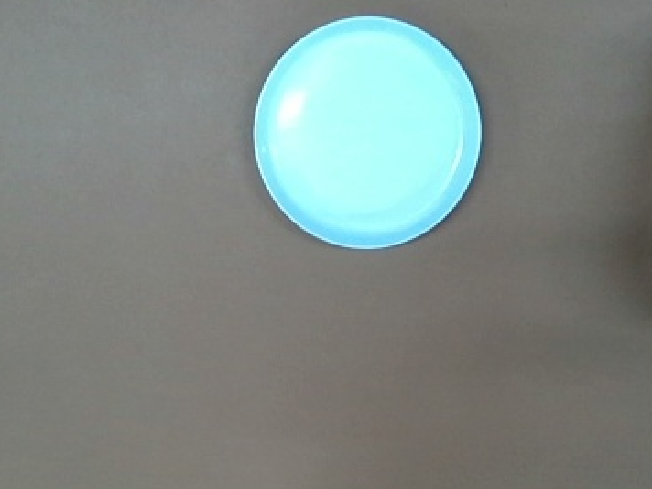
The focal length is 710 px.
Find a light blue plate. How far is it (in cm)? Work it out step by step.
Location: (369, 116)
Endpoints: (368, 17), (368, 248)
Span in the image = 248 - 17 = 231 px
Physical span ≈ 18.6 cm
Distance from the camera = focal length * physical span / span in the image = 710 * 18.6 / 231 = 57.2 cm
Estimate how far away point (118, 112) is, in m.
0.602
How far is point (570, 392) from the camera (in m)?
0.641
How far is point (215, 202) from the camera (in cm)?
61.5
